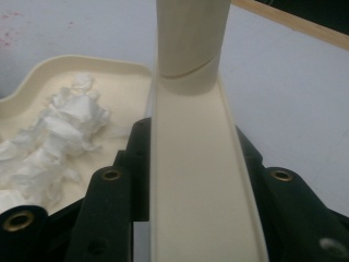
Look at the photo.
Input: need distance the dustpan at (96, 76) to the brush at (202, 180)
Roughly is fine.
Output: approximately 20 centimetres
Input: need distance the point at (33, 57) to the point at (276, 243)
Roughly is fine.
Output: approximately 28 centimetres
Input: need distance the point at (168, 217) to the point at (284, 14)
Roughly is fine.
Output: approximately 45 centimetres
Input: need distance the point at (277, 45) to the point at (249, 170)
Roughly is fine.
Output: approximately 28 centimetres
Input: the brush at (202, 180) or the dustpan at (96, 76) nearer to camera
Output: the brush
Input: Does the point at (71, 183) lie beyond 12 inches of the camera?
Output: no
